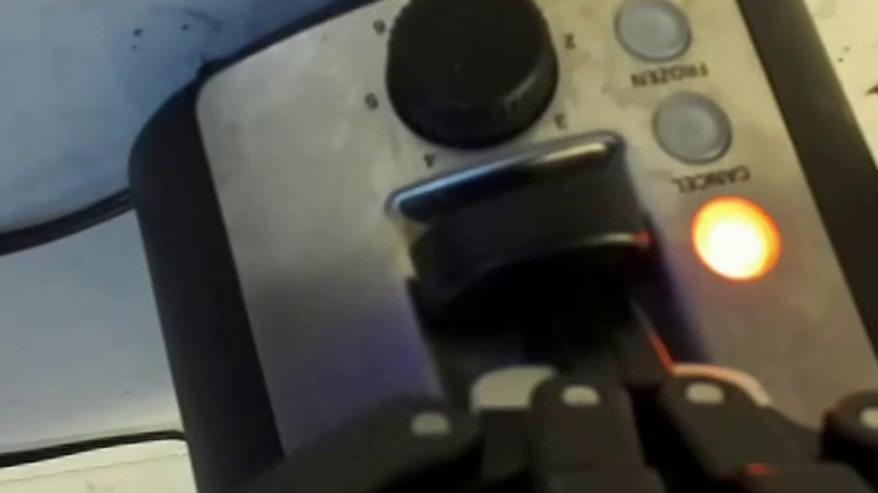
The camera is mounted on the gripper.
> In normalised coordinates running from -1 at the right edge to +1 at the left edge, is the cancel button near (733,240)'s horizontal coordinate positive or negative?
Negative
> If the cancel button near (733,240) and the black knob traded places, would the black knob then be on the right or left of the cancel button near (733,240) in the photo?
Right
